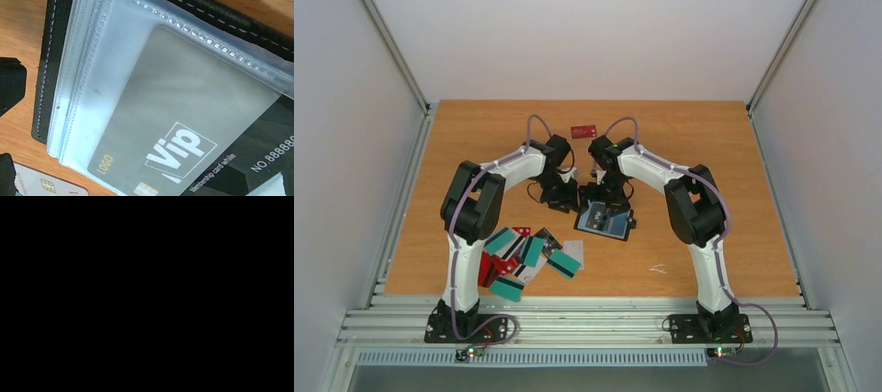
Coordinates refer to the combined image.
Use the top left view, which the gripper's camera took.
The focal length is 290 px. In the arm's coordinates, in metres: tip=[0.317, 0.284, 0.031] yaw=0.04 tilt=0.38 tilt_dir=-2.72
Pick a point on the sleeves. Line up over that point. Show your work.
Sleeves: at (85, 60)
Spot straight below the gripper: (156, 149)
Gap right in the image ~ -0.024 m
Gap up in the image ~ 0.031 m
Image right, in the arm's axes = (cos(yaw), sin(yaw)) = (cos(0.04), sin(0.04)) = (0.999, 0.040)
Image up, in the arm's axes = (-sin(yaw), cos(yaw)) = (-0.040, 0.999)
Move = gap right * image right + gap up * image up = -0.024 * (0.999, 0.040) + 0.031 * (-0.040, 0.999) = (-0.025, 0.030) m
Target = tip + move = (0.317, 0.284) + (-0.025, 0.030) = (0.292, 0.314) m
Distance to move = sqrt((-0.025)**2 + 0.030**2) = 0.039 m
Already lined up (within 0.02 m)? 0.039 >= 0.02, so no
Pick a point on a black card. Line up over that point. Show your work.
Black card: at (208, 158)
Spot straight below the gripper: (156, 149)
Gap right in the image ~ 0.018 m
Gap up in the image ~ 0.003 m
Image right, in the arm's axes = (cos(yaw), sin(yaw)) = (cos(0.04), sin(0.04)) = (0.999, 0.040)
Image up, in the arm's axes = (-sin(yaw), cos(yaw)) = (-0.040, 0.999)
Move = gap right * image right + gap up * image up = 0.018 * (0.999, 0.040) + 0.003 * (-0.040, 0.999) = (0.018, 0.004) m
Target = tip + move = (0.317, 0.284) + (0.018, 0.004) = (0.335, 0.288) m
Distance to move = sqrt(0.018**2 + 0.004**2) = 0.018 m
Already lined up (within 0.02 m)? 0.018 < 0.02, so yes
